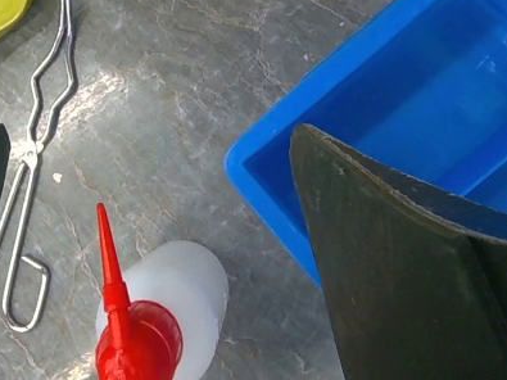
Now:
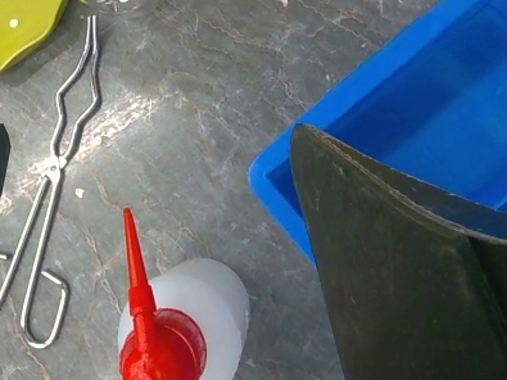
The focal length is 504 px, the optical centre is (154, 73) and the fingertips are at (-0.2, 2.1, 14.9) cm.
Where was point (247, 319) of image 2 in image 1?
[225, 301]
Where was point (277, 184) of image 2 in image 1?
[254, 170]
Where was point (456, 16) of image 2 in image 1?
out of view
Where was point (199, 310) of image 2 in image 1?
[175, 299]
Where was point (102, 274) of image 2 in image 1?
[82, 257]
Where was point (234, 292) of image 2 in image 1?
[211, 275]
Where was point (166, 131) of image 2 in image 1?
[143, 114]
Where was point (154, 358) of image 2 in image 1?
[128, 354]
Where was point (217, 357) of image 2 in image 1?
[194, 345]
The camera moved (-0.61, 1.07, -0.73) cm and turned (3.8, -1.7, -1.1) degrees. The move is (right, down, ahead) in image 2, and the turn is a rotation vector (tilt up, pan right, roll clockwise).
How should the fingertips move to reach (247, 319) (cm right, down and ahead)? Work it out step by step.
In image 1: (225, 301)
Lens distortion: small
With the camera's turn undone = (225, 301) rotated by (-3.8, 1.7, 1.1) degrees = (238, 345)
Disparity in y = 345 - 319 = 26 px
Pixels from centre = 345 - 73 = 272 px
Depth = (focal length * move down - pixels from centre * move ahead) / disparity = (504 * 1.07 - 272 * (-0.73)) / 26 = (539.28 - (-198.56)) / 26 = 737.84 / 26 = 28.4 cm
Right of the camera: about 5.3 cm
Down from the camera: about 14.0 cm
From the fingertips = (right, down, depth) - fingertips = (5.3, 14.0, 28.4) - (-0.2, 2.1, 14.9) = (5.5, 11.9, 13.5) cm
Between the fingers? no
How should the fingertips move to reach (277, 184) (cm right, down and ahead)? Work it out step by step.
In image 1: (254, 170)
Lens distortion: small
With the camera's turn undone = (254, 170) rotated by (-3.8, 1.7, 1.1) degrees = (269, 208)
Disparity in y = 208 - 184 = 24 px
Pixels from centre = 208 - 73 = 135 px
Depth = (focal length * move down - pixels from centre * move ahead) / disparity = (504 * 1.07 - 135 * (-0.73)) / 24 = (539.28 - (-98.55)) / 24 = 637.83 / 24 = 26.6 cm
Right of the camera = (x - centre x) * depth / focal length = (277 - 154) * 26.6 / 504 = 6.5 cm
Down from the camera = (y - centre y) * depth / focal length = (184 - 73) * 26.6 / 504 = 5.9 cm
From the fingertips = (right, down, depth) - fingertips = (6.5, 5.9, 26.6) - (-0.2, 2.1, 14.9) = (6.7, 3.8, 11.7) cm
Between the fingers? no
